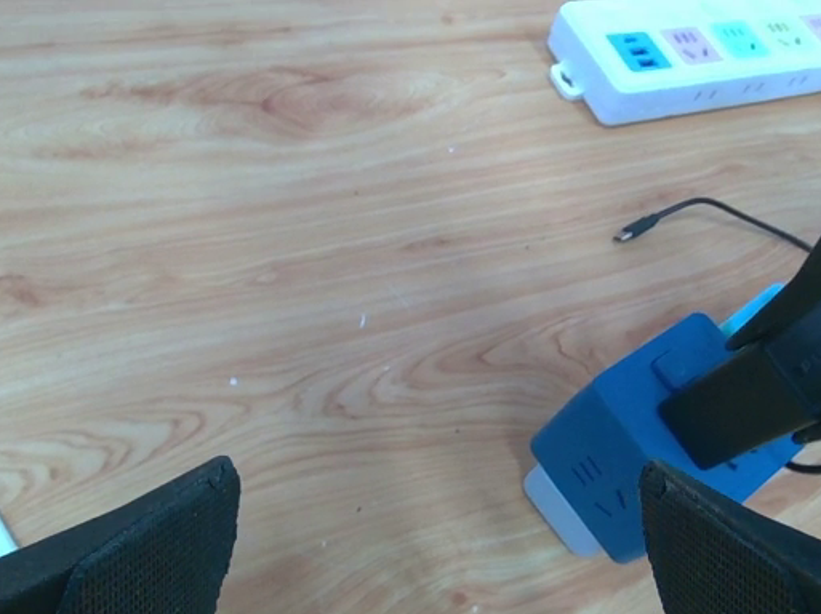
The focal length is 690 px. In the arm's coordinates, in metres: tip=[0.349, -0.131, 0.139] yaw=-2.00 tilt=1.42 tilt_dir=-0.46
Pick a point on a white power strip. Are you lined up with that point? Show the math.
White power strip: at (663, 56)
Going straight down, the gripper lands at: (369, 608)
Error right in the picture ≈ 0.151 m
Error up in the picture ≈ 0.325 m
Picture right, in the arm's axes = (cos(yaw), sin(yaw)) = (cos(-2.00), sin(-2.00)) = (-0.416, -0.909)
Picture up, in the arm's axes = (-sin(yaw), cos(yaw)) = (0.909, -0.416)
Move = error right × picture right + error up × picture up = 0.151 × (-0.416, -0.909) + 0.325 × (0.909, -0.416) = (0.233, -0.272) m
New position = tip + move = (0.349, -0.131) + (0.233, -0.272) = (0.582, -0.403) m
Length of the move = √(0.233² + (-0.272)²) = 0.358 m
Lined up (within 0.02 m)? 0.358 ≥ 0.02, so no
